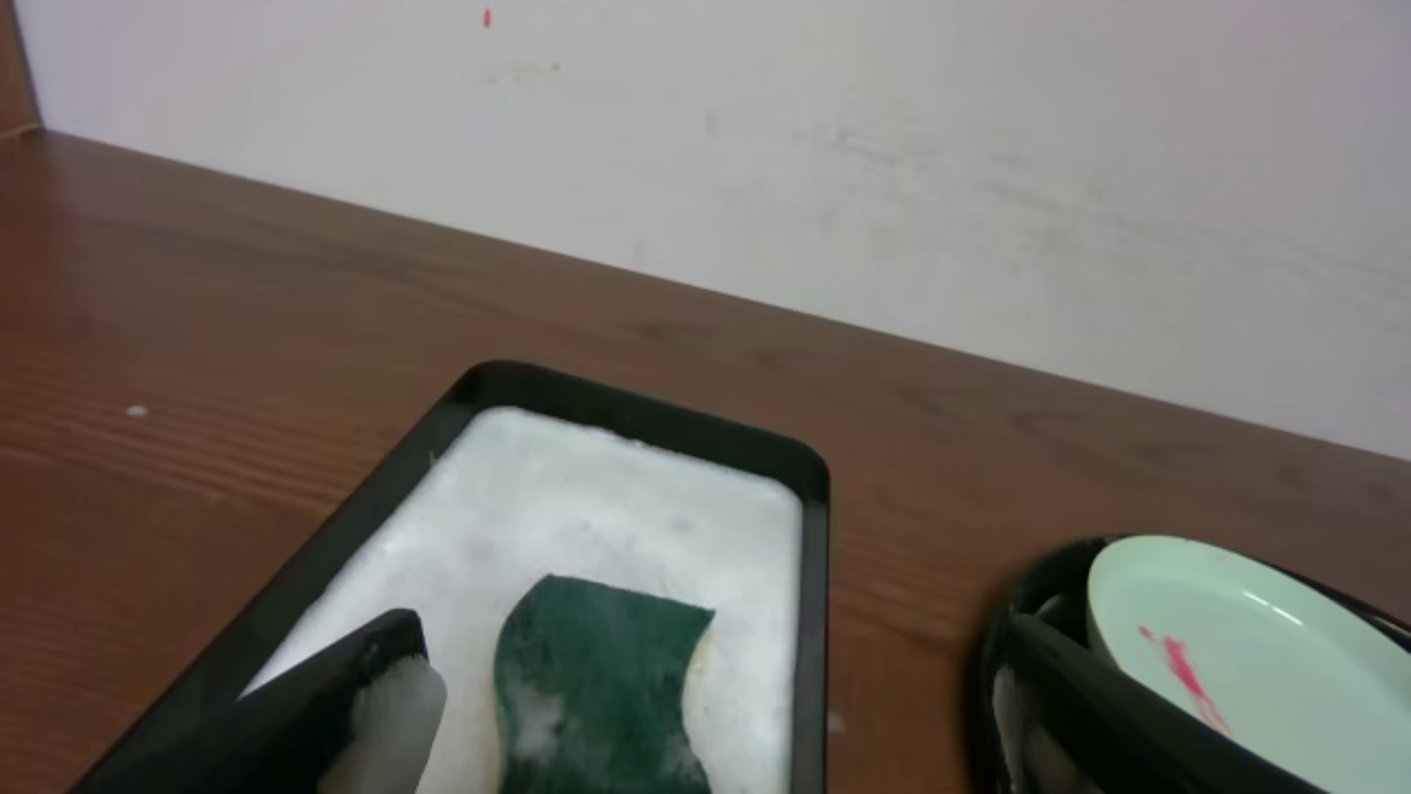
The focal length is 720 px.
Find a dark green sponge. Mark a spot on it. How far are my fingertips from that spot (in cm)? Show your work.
Where the fingertips would meet: at (702, 652), depth ~ 9.5 cm
Dark green sponge: at (600, 640), depth ~ 25.0 cm
Ahead = object depth - fingertip depth = 25.0 - 9.5 = 15.5 cm
Right of the fingertips ~ -3.7 cm
Down from the fingertips ~ 5.1 cm
Distance = sqrt(ahead**2 + right**2 + down**2) = sqrt(15.5**2 + (-3.7)**2 + 5.1**2) = 16.7 cm
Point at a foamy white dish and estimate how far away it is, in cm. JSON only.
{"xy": [545, 497], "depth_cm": 32.5}
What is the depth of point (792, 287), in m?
0.585
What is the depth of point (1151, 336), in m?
0.594
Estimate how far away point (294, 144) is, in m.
0.539
